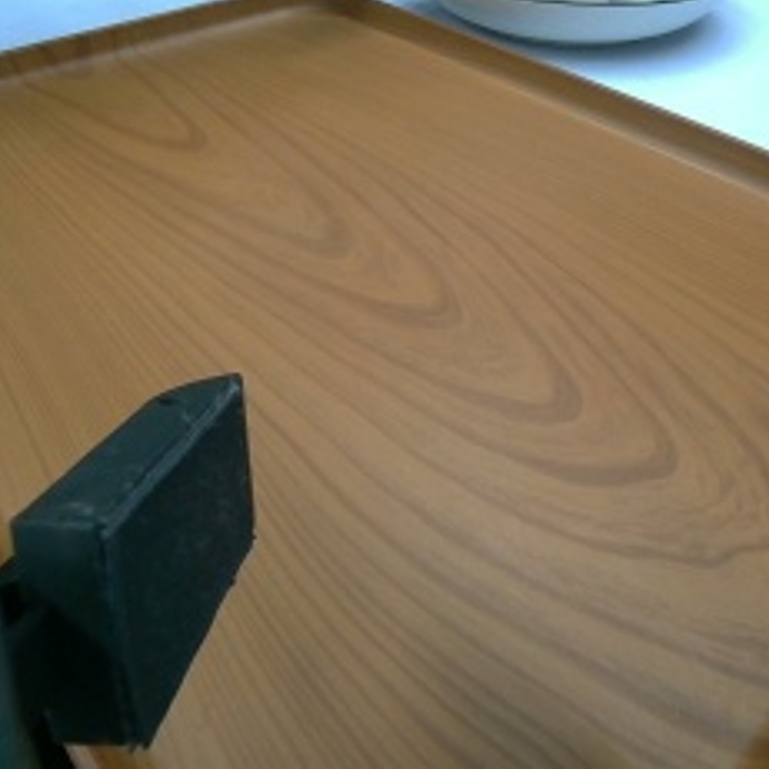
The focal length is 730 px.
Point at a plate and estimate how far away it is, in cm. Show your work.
Pixel: (640, 14)
Edges: (441, 6), (714, 6)
Apparent span = 714 - 441 = 273 px
Physical span ≈ 13.1 cm
Distance from the camera = focal length * physical span / apparent span = 730 * 13.1 / 273 = 35.0 cm
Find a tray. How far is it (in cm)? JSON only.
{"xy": [530, 294], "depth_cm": 21.6}
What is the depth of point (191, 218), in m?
0.24
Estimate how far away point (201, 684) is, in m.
0.13
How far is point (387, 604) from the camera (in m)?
0.14
